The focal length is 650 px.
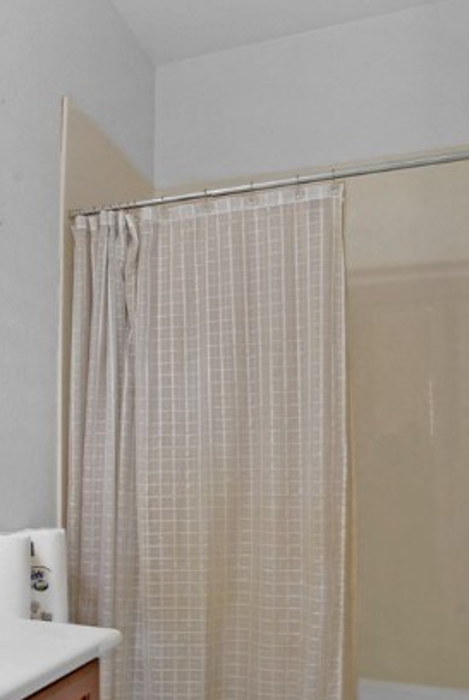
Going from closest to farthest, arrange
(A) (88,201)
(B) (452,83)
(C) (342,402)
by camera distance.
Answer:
(C) (342,402)
(A) (88,201)
(B) (452,83)

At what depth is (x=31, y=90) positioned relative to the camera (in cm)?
198

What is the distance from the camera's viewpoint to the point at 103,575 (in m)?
1.94

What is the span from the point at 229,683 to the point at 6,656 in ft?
3.59

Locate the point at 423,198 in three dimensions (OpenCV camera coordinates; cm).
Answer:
(73, -58, 272)

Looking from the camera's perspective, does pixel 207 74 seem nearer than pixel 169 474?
No

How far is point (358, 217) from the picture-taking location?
2786mm

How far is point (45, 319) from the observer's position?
77.8 inches

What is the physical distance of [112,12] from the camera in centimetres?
263

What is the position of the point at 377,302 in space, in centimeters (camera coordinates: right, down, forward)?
(57, -18, 272)

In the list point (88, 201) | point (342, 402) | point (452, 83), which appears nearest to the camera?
point (342, 402)

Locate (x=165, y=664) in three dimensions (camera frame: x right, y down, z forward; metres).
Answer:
(-0.21, 0.97, 1.86)

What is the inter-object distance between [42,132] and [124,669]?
1.69 meters

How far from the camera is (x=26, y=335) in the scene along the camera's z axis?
1868mm

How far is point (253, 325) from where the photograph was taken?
6.55ft

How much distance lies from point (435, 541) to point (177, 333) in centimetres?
133

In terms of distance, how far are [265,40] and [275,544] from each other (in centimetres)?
214

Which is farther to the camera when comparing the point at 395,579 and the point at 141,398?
the point at 395,579

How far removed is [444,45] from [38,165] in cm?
169

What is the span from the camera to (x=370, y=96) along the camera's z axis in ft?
9.21

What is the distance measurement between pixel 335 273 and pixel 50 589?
1.20 m

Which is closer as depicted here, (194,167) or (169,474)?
(169,474)

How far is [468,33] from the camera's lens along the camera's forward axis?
107 inches
